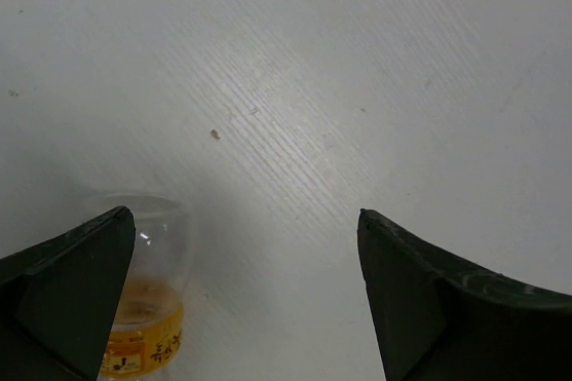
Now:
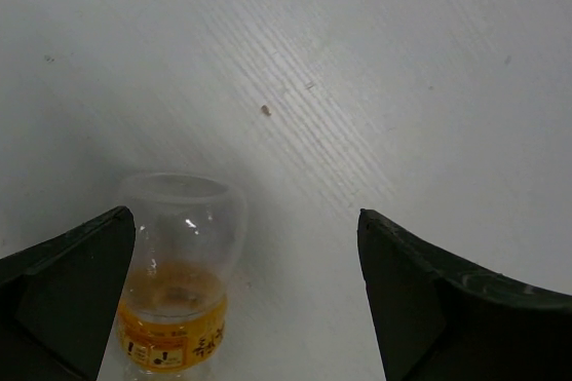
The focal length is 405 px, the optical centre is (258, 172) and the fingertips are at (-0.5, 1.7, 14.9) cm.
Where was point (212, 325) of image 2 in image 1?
[168, 331]
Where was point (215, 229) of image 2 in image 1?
[168, 241]
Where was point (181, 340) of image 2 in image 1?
[138, 345]
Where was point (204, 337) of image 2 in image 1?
[161, 343]
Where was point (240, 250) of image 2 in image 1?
[193, 260]
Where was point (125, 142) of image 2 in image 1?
[84, 166]
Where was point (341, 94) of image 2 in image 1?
[283, 118]
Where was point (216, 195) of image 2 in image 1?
[169, 210]
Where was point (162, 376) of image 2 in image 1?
out of view
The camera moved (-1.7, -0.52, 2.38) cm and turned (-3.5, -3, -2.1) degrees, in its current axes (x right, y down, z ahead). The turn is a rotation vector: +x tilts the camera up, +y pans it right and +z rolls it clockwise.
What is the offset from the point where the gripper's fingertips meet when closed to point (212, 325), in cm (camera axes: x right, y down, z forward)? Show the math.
In image 1: (168, 331)
Lens distortion: small
Without the rotation = (168, 331) rotated by (3.5, 3, 2.1) degrees = (187, 299)
Shift in y = 299 - 325 = -26 px
Pixels from centre = 299 - 172 = 127 px
Depth = (focal length * move down - pixels from centre * move ahead) / shift = (405 * (-0.52) - 127 * 2.38) / (-26) = (-210.6 - 302.26) / (-26) = -512.86 / (-26) = 19.7 cm
Right of the camera = (x - centre x) * depth / focal length = (212 - 258) * 19.7 / 405 = -2.2 cm
Down from the camera = (y - centre y) * depth / focal length = (325 - 172) * 19.7 / 405 = 7.4 cm
From the fingertips = (right, down, depth) - fingertips = (-2.2, 7.4, 19.7) - (-0.5, 1.7, 14.9) = (-1.7, 5.7, 4.8) cm
Between the fingers? no
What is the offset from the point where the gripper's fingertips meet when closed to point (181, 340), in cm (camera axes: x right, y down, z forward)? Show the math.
In image 1: (138, 345)
Lens distortion: small
Without the rotation = (138, 345) rotated by (3.5, 3, 2.1) degrees = (158, 310)
Shift in y = 310 - 340 = -30 px
Pixels from centre = 310 - 172 = 138 px
Depth = (focal length * move down - pixels from centre * move ahead) / shift = (405 * (-0.52) - 138 * 2.38) / (-30) = (-210.6 - 328.44) / (-30) = -539.04 / (-30) = 18.0 cm
Right of the camera = (x - centre x) * depth / focal length = (181 - 258) * 18.0 / 405 = -3.4 cm
Down from the camera = (y - centre y) * depth / focal length = (340 - 172) * 18.0 / 405 = 7.5 cm
From the fingertips = (right, down, depth) - fingertips = (-3.4, 7.5, 18.0) - (-0.5, 1.7, 14.9) = (-2.9, 5.8, 3.1) cm
Between the fingers? no
